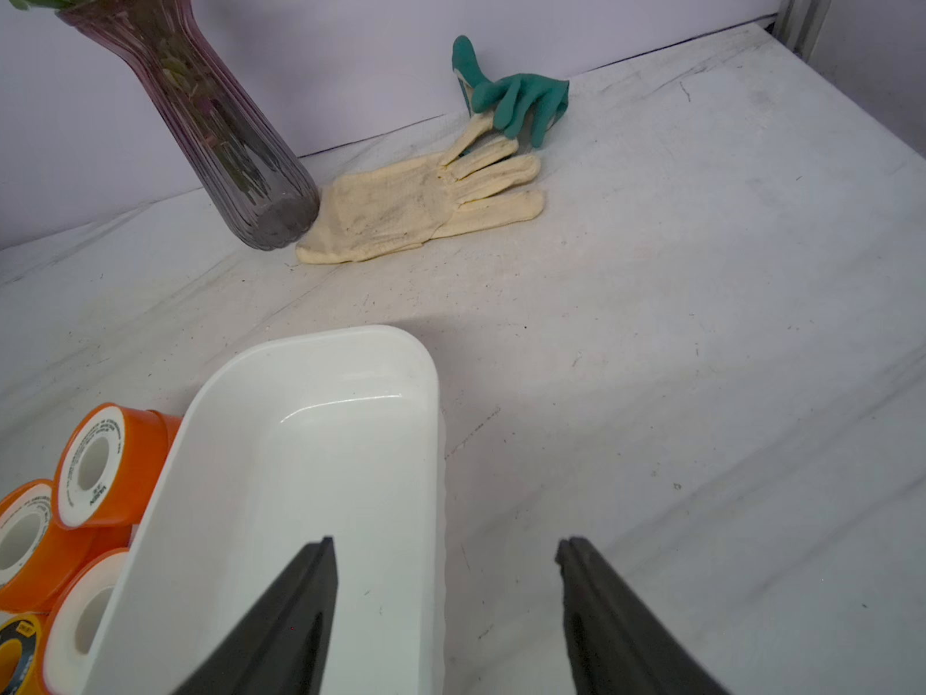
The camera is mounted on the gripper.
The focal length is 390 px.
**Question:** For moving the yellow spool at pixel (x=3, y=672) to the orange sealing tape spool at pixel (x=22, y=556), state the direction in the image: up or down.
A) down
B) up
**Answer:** B

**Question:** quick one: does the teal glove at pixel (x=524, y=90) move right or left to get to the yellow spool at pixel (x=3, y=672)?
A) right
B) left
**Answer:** B

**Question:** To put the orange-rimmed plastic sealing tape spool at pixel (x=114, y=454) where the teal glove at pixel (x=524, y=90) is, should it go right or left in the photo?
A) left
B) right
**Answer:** B

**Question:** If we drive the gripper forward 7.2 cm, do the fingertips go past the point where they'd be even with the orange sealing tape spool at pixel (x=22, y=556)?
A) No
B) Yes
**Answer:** A

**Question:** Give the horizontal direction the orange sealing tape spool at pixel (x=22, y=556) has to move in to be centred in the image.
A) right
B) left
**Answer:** A

